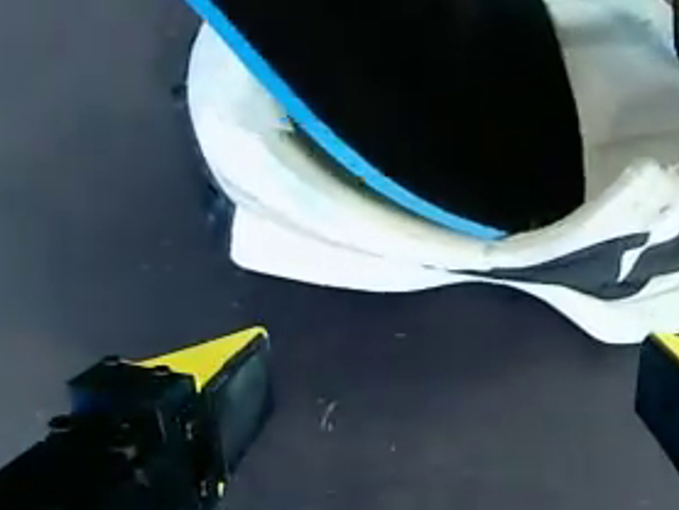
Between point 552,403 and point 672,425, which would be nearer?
point 672,425

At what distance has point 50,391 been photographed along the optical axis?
0.630 feet

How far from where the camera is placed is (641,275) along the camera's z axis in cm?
15.9

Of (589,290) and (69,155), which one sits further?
(69,155)

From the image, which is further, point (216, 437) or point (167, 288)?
point (167, 288)

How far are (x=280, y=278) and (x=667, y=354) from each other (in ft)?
0.479

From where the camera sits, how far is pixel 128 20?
0.737 ft

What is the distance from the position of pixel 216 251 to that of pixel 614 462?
7.65 inches

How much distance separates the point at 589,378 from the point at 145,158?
215 millimetres

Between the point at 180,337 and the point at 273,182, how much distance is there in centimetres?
10.0

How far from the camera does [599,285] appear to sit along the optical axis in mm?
163

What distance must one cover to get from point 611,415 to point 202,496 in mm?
188

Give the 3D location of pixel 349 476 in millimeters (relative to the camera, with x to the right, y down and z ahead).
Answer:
(0, 89, 194)

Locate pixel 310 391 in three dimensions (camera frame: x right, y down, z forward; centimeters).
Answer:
(-1.3, 5.4, 20.0)

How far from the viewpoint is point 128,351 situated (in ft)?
0.649

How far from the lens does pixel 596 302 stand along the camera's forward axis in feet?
0.590

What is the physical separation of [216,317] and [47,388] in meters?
0.086

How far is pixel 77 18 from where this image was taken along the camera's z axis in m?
0.223

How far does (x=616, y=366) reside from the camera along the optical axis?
0.206 meters

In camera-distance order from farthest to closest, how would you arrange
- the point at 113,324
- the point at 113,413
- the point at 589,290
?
the point at 113,324
the point at 589,290
the point at 113,413

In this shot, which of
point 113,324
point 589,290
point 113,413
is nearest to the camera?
point 113,413

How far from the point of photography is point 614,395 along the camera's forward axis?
204 millimetres

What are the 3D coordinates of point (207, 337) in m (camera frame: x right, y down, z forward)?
(-0.053, 0.034, 0.201)
